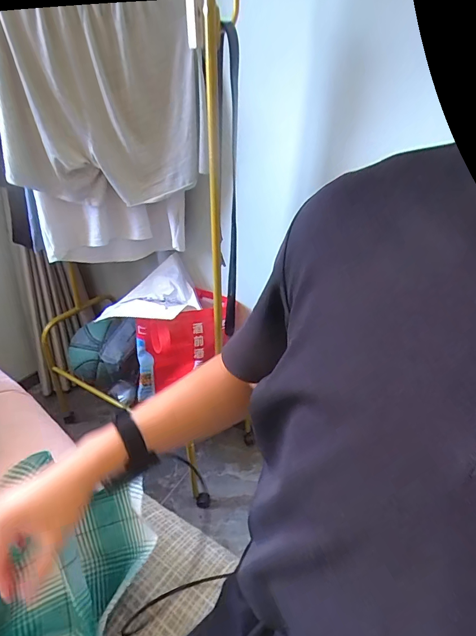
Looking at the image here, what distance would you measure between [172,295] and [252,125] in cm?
48.5

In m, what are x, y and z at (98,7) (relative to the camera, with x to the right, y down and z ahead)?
(-0.293, -0.651, 0.802)

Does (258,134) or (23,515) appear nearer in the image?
(23,515)

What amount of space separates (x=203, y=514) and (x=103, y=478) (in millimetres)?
808

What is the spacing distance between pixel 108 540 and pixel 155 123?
834 mm

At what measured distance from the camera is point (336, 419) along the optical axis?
0.21 metres

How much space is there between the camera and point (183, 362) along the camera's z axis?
106.5 centimetres

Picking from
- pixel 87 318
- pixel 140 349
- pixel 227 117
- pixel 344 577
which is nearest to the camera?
pixel 344 577

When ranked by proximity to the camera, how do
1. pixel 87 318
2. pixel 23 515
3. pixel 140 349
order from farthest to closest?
pixel 87 318
pixel 140 349
pixel 23 515

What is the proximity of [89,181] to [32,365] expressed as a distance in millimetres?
799

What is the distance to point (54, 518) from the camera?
15.44 inches

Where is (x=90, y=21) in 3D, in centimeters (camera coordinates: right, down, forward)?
(-31.7, -63.6, 82.1)

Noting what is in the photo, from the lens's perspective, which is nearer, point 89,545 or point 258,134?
point 89,545

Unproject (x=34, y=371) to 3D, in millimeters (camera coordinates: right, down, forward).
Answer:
(-732, 191, 1371)

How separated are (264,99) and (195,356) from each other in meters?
0.65

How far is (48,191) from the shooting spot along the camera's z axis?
83.9 centimetres

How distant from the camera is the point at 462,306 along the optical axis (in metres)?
0.17

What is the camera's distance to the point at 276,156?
92.2cm

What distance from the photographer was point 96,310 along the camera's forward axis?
125.7 centimetres

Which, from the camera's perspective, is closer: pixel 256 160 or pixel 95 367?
pixel 256 160

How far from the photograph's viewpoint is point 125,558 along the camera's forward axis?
0.58 metres

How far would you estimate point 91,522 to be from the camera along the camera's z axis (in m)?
0.59

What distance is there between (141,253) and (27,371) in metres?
0.69
